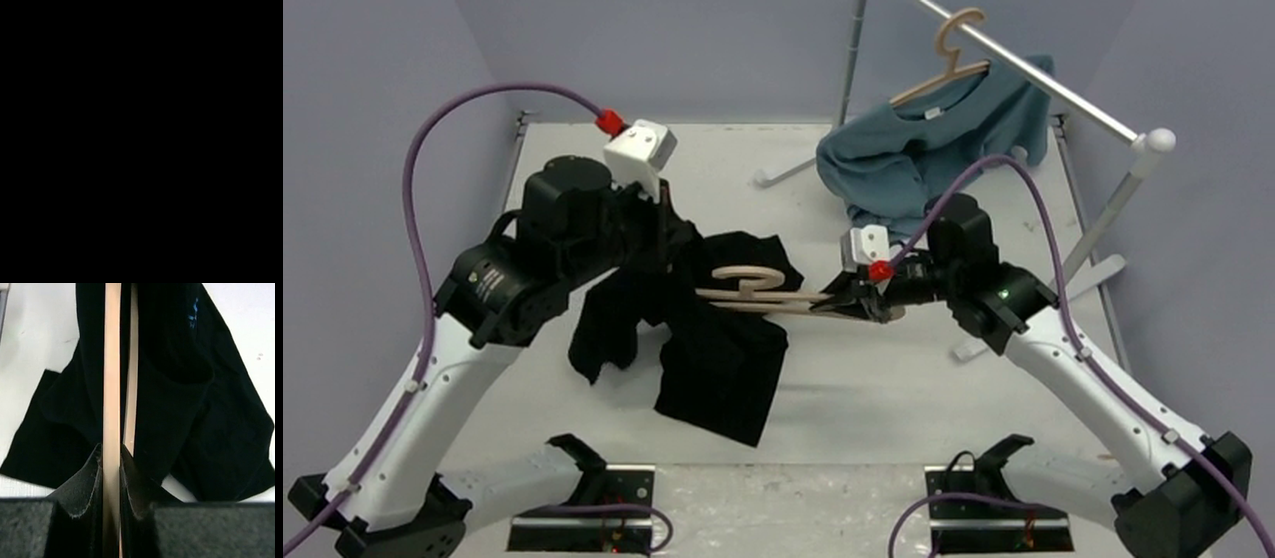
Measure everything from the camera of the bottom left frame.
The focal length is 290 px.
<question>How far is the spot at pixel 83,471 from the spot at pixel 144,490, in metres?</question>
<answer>0.029 m</answer>
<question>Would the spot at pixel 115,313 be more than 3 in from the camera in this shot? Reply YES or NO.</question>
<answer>YES</answer>
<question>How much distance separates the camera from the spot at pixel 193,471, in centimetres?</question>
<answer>39.5 cm</answer>
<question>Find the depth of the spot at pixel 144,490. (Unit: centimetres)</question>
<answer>9.0 cm</answer>
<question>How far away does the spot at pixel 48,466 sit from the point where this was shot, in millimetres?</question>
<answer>374 mm</answer>
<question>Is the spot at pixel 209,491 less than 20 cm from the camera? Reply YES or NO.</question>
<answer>NO</answer>
